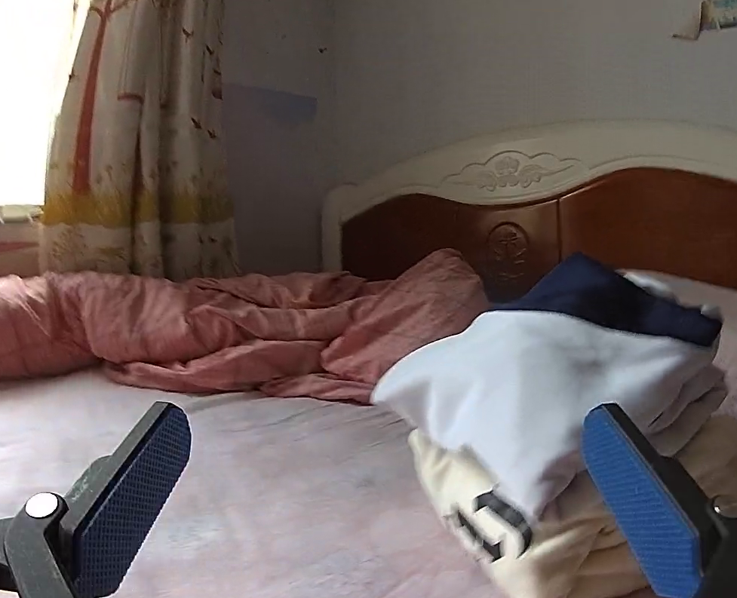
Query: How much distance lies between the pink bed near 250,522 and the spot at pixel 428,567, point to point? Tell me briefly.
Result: My estimate is 17cm.
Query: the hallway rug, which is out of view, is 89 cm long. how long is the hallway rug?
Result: 89 cm
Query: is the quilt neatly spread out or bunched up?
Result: bunched up
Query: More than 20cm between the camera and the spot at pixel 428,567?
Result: Yes.
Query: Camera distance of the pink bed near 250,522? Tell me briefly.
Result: 38cm from the camera.
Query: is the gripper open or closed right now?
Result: it's open
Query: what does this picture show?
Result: a bed with a rumpled pink quilt and a pile of clothes on it, in front of a carved headboard, with a patterned curtain by a bright window and two blue-padded gripper jaws in the foreground.
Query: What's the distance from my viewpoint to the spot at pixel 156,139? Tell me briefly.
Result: Approximately 109cm.
